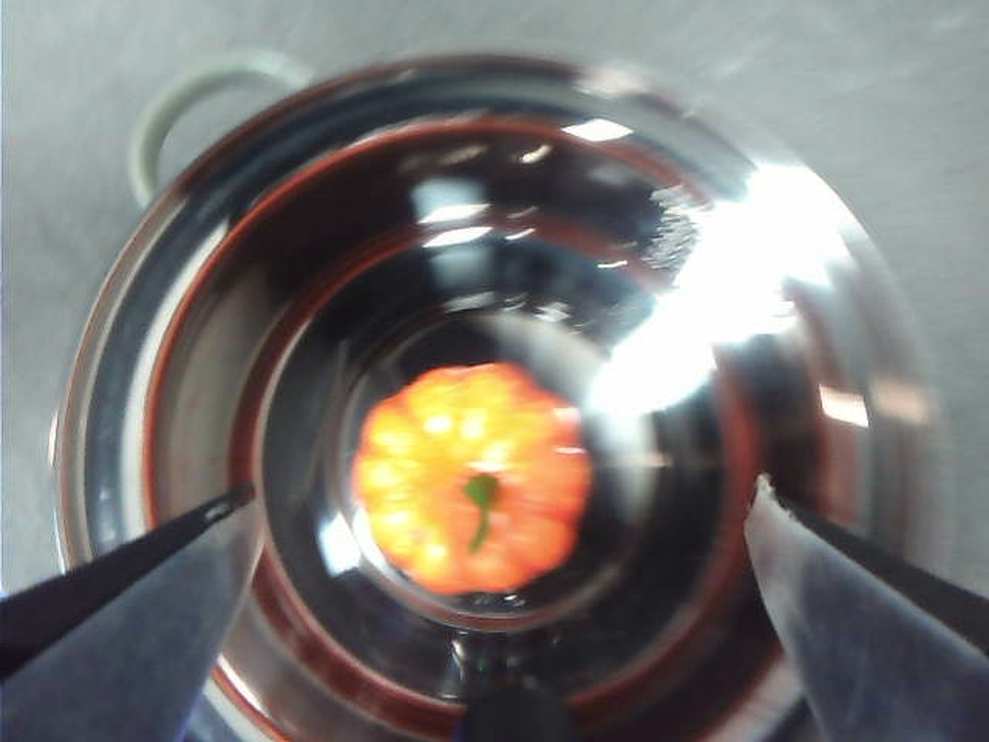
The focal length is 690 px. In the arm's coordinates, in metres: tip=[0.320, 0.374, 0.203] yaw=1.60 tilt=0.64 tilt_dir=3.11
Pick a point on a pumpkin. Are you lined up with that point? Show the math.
Pumpkin: at (472, 478)
Where the gripper would land, going straight down: (491, 523)
Gap right in the image ≈ -0.007 m
Gap up in the image ≈ 0.013 m
Image right, in the arm's axes = (cos(yaw), sin(yaw)) = (cos(1.60), sin(1.60)) = (-0.029, 1.000)
Image up, in the arm's axes = (-sin(yaw), cos(yaw)) = (-1.000, -0.029)
Move = gap right × image right + gap up × image up = -0.007 × (-0.029, 1.000) + 0.013 × (-1.000, -0.029) = (-0.013, -0.007) m
Goal = tip + move = (0.320, 0.374) + (-0.013, -0.007) = (0.307, 0.367) m
Length of the move = √((-0.013)² + (-0.007)²) = 0.015 m
Lined up (within 0.02 m)? 0.015 < 0.02, so yes
